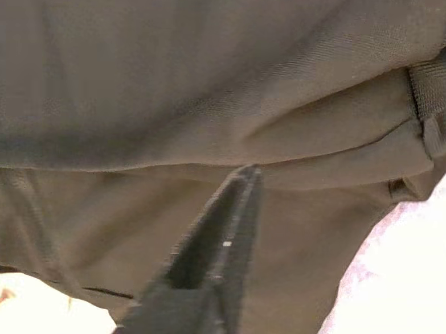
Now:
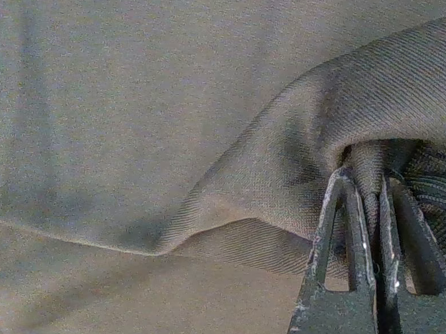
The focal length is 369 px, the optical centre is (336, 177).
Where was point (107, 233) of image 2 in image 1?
[125, 168]
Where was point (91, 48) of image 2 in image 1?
[95, 28]
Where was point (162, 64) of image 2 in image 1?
[144, 31]
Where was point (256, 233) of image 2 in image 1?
[228, 150]
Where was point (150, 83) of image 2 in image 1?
[138, 47]
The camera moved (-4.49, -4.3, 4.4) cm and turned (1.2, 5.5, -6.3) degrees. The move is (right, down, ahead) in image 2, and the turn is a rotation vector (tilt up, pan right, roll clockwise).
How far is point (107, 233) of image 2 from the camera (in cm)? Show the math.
In image 1: (125, 168)
Lens distortion: small
With the camera's turn undone = (125, 168) rotated by (-1.2, -5.5, 6.3) degrees = (77, 149)
Shift in y = 149 - 233 = -84 px
Pixels from centre = 149 - 177 = -28 px
Depth = (focal length · move down - pixels from centre · move ahead) / shift = (369 · (-4.3) - (-28) · 4.4) / (-84) = (-1586.7 - (-123.2)) / (-84) = -1463.5 / (-84) = 17.4 cm
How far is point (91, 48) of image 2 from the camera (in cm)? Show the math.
In image 1: (95, 28)
Lens distortion: small
With the camera's turn undone = (95, 28) rotated by (-1.2, -5.5, 6.3) degrees = (63, -2)
Shift in y = -2 - 48 = -50 px
Pixels from centre = -2 - 177 = -179 px
Depth = (focal length · move down - pixels from centre · move ahead) / shift = (369 · (-4.3) - (-179) · 4.4) / (-50) = (-1586.7 - (-787.6)) / (-50) = -799.1 / (-50) = 16.0 cm
